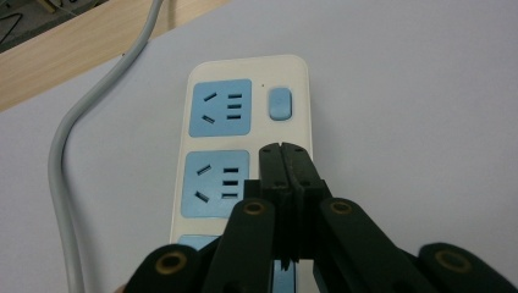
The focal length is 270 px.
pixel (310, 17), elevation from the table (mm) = 0
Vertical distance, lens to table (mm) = 157
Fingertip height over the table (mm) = 48
